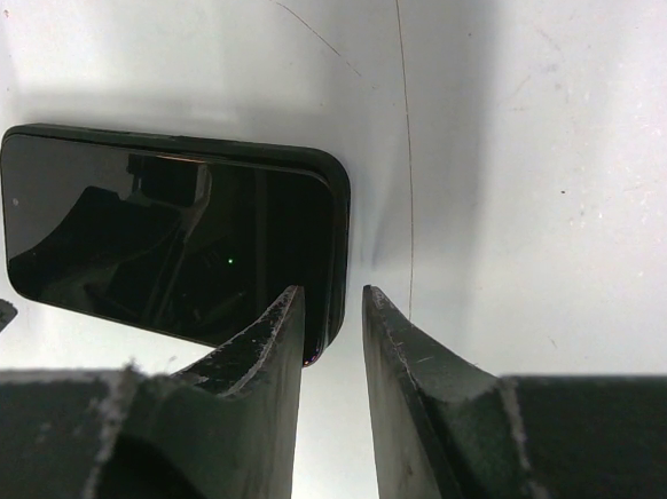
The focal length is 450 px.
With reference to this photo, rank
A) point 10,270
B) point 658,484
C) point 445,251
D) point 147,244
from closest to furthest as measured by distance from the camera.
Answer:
point 658,484 < point 445,251 < point 147,244 < point 10,270

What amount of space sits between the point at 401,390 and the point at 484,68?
0.328 ft

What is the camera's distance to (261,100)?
0.507 ft

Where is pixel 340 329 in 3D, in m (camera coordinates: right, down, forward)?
(0.003, 0.031, 0.175)

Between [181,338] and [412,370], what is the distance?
0.451 ft

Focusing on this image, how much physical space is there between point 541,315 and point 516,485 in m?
0.13

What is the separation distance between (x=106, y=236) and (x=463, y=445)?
179 mm

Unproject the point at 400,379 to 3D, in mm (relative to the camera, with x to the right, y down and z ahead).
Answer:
(11, 22, 76)

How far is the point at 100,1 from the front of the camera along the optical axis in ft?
0.54

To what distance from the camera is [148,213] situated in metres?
0.17

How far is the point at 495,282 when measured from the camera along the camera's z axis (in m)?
0.15

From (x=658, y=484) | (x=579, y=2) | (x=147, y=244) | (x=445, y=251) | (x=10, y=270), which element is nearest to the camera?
(x=658, y=484)

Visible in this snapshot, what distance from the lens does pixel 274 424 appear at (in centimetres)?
7.8

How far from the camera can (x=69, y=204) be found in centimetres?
18.5

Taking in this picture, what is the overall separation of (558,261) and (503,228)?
0.065 feet

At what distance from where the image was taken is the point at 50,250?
0.643ft

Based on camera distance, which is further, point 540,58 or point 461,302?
point 461,302

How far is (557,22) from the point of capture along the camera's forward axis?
0.387 feet

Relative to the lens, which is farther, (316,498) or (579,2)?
(316,498)

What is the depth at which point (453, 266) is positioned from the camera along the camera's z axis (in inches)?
5.95

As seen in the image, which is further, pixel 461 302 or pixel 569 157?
pixel 461 302

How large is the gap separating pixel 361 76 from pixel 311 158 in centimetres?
3.1

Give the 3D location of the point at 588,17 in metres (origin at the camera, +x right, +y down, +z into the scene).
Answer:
(0.067, -0.061, 0.115)
